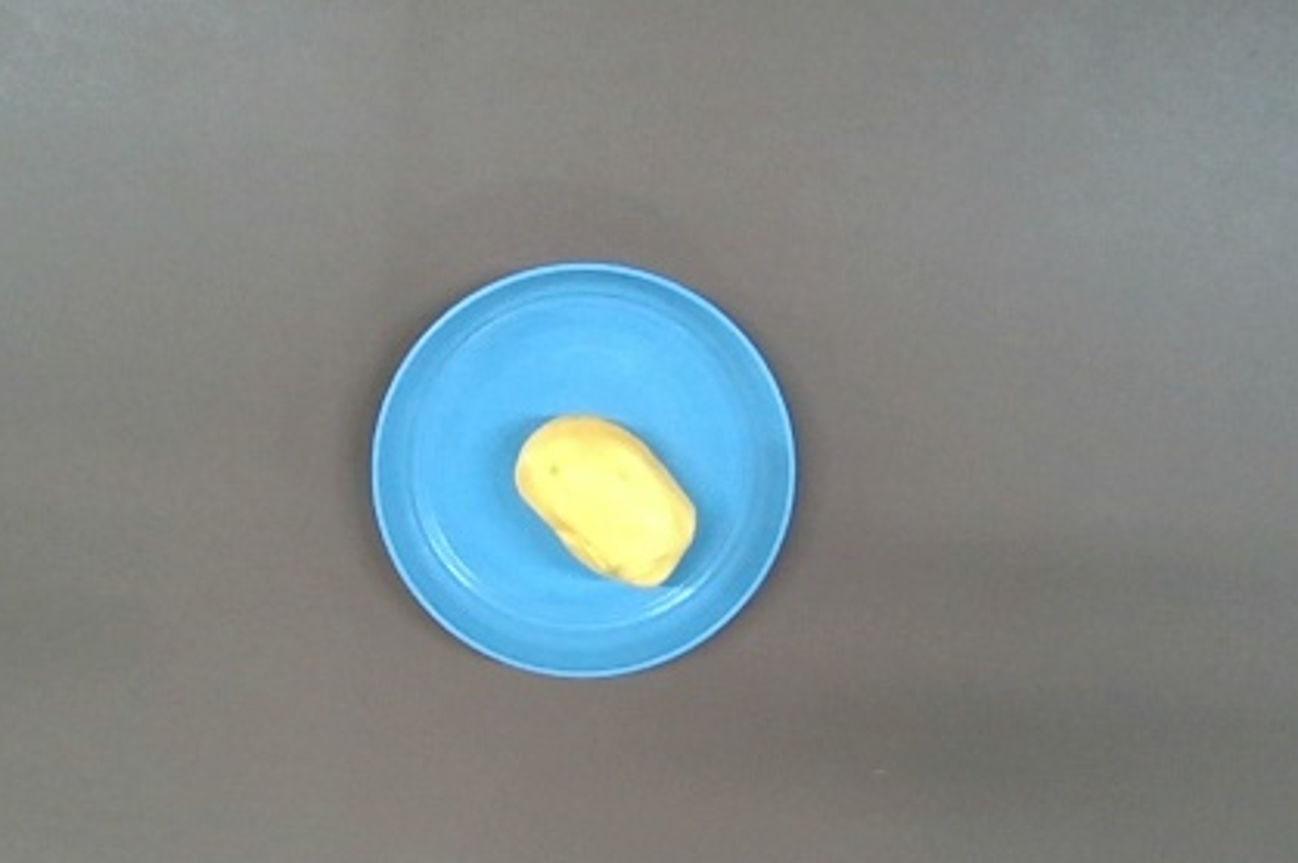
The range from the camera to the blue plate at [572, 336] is 56.3 cm.
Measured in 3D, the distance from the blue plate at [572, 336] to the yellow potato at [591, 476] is 7.1 cm.
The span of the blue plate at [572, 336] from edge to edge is 19.7 cm.
